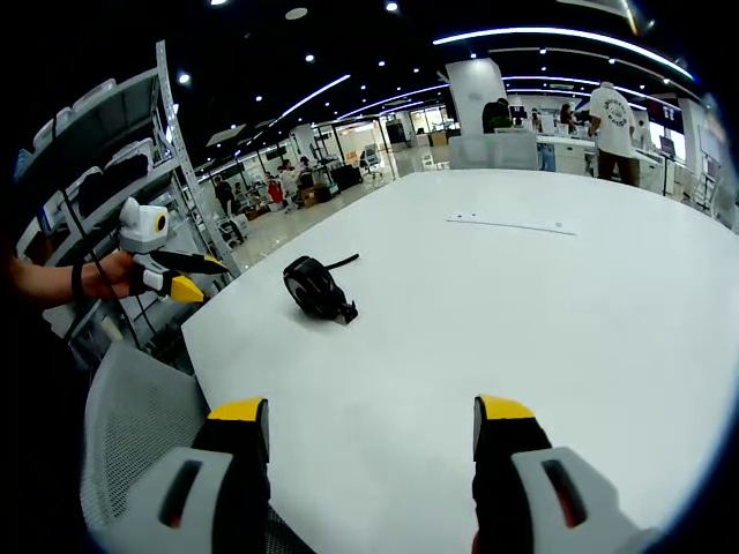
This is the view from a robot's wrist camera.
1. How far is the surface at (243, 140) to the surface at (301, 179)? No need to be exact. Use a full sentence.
The segment joining the surface at (243, 140) and the surface at (301, 179) has a length of 2.44 meters.
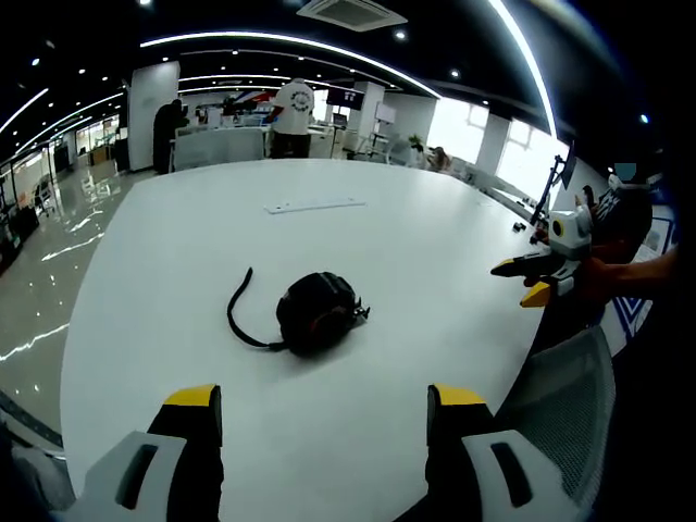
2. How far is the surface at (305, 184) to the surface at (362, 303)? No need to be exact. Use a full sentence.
The segment joining the surface at (305, 184) and the surface at (362, 303) has a length of 0.54 meters.
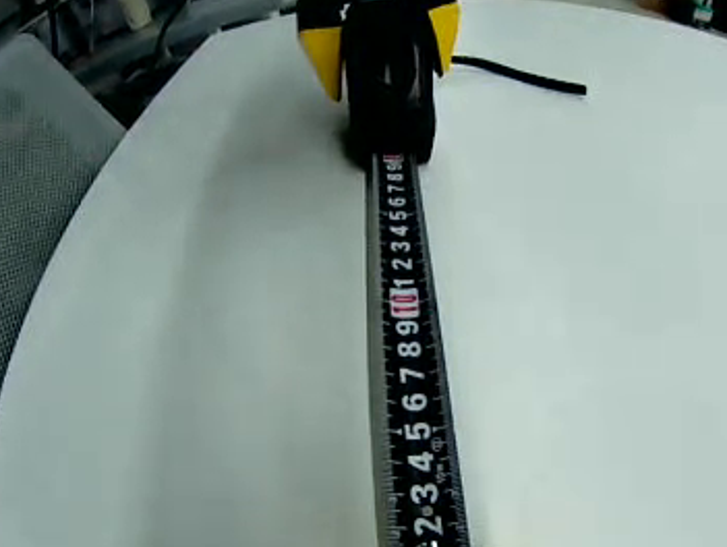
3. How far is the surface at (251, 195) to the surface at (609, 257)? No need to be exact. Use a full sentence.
The segment joining the surface at (251, 195) and the surface at (609, 257) has a length of 0.19 meters.
